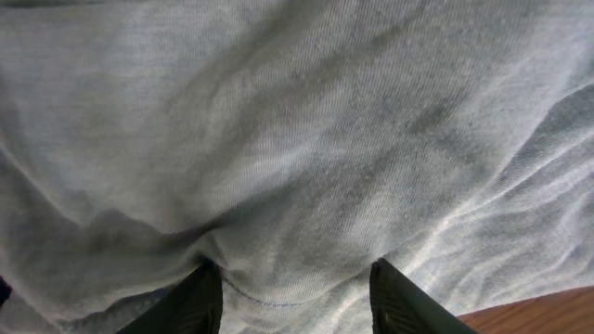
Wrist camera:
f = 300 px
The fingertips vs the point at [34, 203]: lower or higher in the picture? Lower.
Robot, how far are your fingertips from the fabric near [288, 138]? Around 1.9 in.
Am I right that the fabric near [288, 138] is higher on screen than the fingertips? Yes.
